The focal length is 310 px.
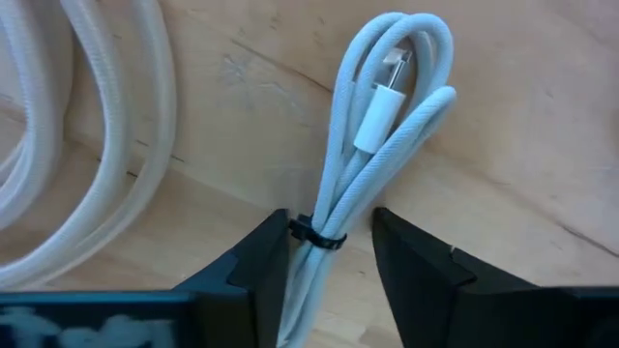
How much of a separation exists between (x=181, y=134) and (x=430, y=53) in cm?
7.7

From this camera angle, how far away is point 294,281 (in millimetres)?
107

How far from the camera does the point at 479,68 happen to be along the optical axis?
0.093 metres

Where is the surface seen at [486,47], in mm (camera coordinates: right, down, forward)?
(51, -37, 90)

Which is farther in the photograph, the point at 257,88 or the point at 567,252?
the point at 567,252

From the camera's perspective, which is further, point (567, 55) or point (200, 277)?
point (567, 55)

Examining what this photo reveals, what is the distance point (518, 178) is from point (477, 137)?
23 millimetres

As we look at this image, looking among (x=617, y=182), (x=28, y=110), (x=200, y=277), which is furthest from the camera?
(x=617, y=182)

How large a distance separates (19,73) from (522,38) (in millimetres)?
138

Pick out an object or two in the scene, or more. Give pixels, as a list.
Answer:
- black tie [314, 235]
- small pale blue USB cable [372, 126]

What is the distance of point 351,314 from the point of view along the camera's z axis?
128mm

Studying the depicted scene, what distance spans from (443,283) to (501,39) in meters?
0.071

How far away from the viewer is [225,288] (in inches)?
2.29

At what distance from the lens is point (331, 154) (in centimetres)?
9.1

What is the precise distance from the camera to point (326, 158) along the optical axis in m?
0.093

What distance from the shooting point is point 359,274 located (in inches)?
4.70

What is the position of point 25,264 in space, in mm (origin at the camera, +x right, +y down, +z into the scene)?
(-87, 28, 96)

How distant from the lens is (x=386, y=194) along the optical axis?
110 millimetres
